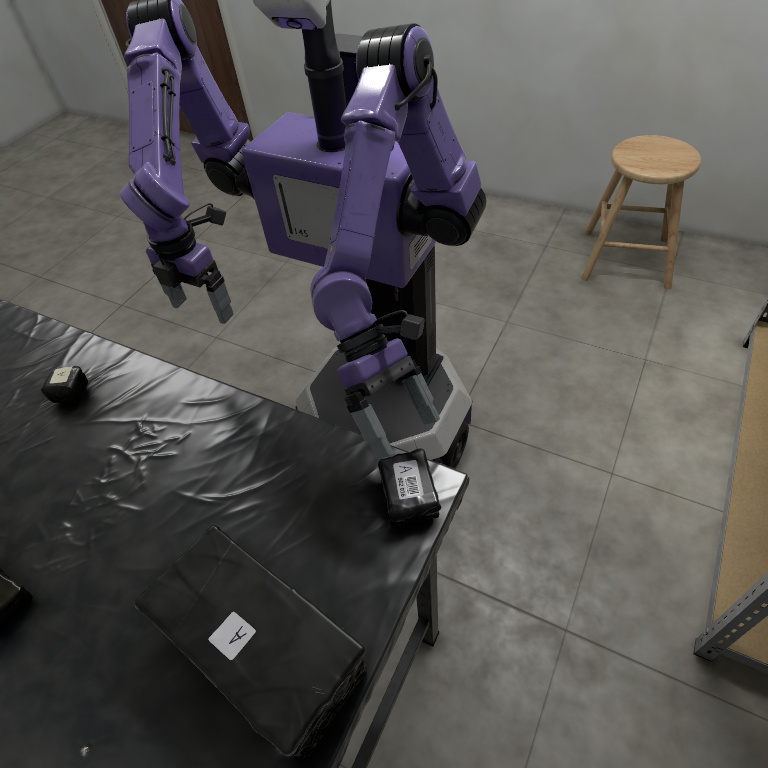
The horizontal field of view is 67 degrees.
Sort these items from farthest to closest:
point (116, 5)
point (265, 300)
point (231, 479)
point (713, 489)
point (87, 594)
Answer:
point (116, 5) > point (265, 300) > point (713, 489) > point (231, 479) > point (87, 594)

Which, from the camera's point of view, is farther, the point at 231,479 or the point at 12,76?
the point at 12,76

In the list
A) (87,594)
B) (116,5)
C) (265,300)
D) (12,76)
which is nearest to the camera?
(87,594)

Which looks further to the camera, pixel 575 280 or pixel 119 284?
pixel 119 284

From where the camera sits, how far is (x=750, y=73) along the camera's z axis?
6.404ft

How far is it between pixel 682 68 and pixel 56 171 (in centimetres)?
311.1

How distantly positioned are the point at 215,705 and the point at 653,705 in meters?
1.086

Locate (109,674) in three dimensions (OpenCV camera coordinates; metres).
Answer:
(-0.358, 0.379, 0.753)

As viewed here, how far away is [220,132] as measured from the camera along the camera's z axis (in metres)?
1.103

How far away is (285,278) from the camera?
8.030 feet

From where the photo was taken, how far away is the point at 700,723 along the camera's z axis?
130.1cm

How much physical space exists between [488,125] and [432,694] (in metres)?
2.200

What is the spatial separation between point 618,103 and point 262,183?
1703mm

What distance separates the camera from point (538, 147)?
8.107 feet

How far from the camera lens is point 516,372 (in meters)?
2.011

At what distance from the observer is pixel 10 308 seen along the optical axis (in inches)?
49.67

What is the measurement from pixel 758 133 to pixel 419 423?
1.665m

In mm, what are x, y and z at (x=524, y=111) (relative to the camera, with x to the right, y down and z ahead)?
(581, -1127, 2389)

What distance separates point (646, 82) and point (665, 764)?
2.140m

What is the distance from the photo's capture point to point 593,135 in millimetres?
2331

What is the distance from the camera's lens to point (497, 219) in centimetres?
260.3

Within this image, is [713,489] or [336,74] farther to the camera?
[713,489]

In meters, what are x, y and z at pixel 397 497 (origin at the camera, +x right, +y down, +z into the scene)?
(0.020, 0.164, 0.836)
